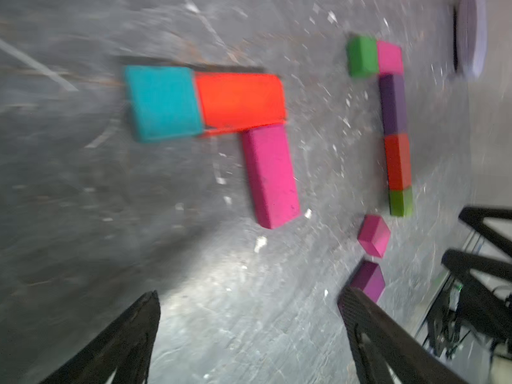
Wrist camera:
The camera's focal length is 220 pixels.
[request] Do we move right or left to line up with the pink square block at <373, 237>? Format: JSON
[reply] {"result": "right"}
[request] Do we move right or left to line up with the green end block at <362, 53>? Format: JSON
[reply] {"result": "right"}
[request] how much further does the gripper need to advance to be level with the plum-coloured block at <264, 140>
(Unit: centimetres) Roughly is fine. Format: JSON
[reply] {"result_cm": 7}
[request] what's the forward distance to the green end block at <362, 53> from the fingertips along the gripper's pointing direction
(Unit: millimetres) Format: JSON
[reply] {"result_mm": 165}
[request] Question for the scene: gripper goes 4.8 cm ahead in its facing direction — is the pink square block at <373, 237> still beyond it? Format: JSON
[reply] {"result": true}
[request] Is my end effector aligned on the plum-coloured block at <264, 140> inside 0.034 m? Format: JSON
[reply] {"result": false}
